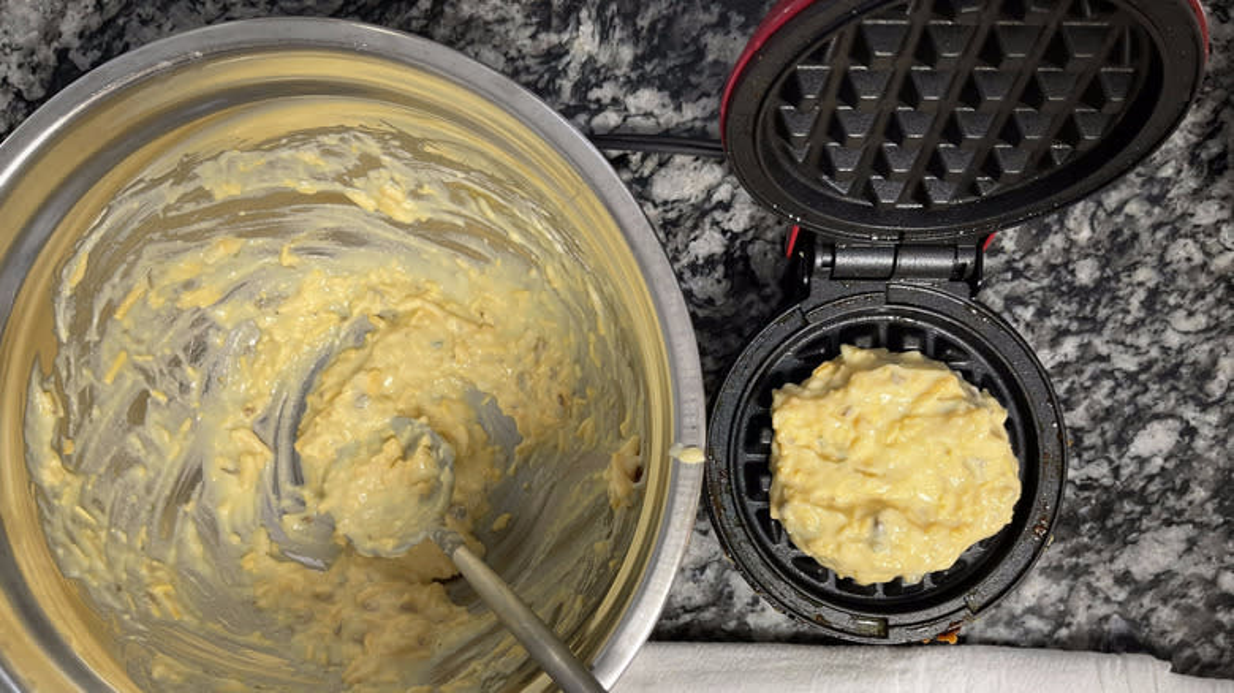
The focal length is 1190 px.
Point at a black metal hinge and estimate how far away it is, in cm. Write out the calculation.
Pixel: (886, 266)
Endpoints: (799, 266), (981, 266)
Apparent size = 981 - 799 = 182 px
Actual size ~ 6.3 cm
Depth = focal length * actual size / apparent size = 1190 * 6.3 / 182 = 41.2 cm
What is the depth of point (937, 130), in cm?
37.7
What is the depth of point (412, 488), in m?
0.427
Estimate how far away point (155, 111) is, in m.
0.354
